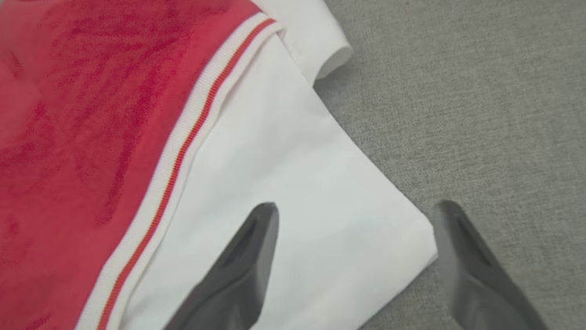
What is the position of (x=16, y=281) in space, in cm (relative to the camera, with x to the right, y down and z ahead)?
(-10.8, 4.6, 16.8)

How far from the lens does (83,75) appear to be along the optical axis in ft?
0.562

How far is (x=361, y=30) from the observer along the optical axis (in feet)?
0.583

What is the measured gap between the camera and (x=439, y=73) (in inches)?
6.12

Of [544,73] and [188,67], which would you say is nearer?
[544,73]

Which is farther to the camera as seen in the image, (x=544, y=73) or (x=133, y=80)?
(x=133, y=80)

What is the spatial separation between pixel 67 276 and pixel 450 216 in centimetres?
15.3

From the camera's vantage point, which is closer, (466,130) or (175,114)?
(466,130)

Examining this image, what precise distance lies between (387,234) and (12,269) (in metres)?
0.150

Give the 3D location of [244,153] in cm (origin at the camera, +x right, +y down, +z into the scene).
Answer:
(-1.9, -0.5, 16.5)

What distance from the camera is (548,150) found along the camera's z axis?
130 millimetres

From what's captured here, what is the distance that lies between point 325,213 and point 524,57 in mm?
103

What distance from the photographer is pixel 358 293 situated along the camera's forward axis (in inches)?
5.53

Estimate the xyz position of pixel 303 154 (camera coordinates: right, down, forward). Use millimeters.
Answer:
(5, -4, 162)

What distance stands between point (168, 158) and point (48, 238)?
60 mm

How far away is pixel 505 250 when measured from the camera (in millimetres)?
126

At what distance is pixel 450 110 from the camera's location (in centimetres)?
14.9

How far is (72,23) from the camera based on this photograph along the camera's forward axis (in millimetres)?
168

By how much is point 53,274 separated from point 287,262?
0.096 m

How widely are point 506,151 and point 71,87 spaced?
17.6cm

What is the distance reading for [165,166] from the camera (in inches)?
6.78
